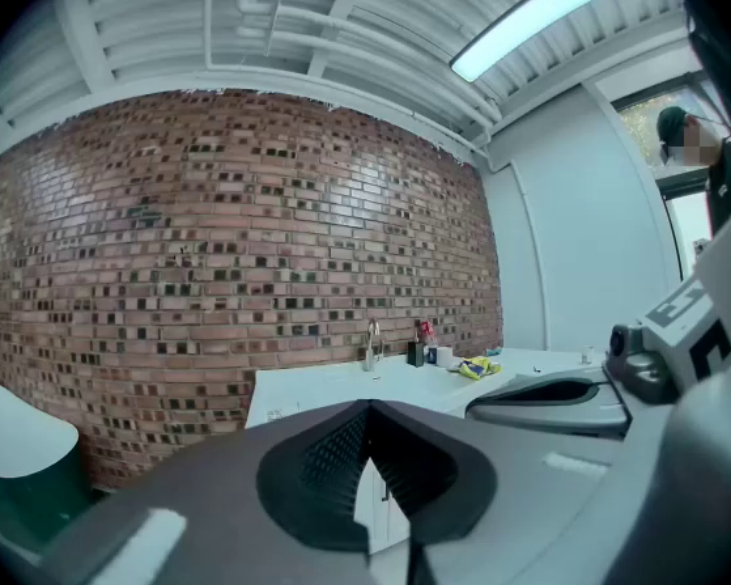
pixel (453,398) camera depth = 52.2 cm
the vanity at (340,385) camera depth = 74.3 cm
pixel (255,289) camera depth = 78.0 cm
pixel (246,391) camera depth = 70.6 cm
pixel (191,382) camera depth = 61.0 cm
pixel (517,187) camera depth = 140.8 cm
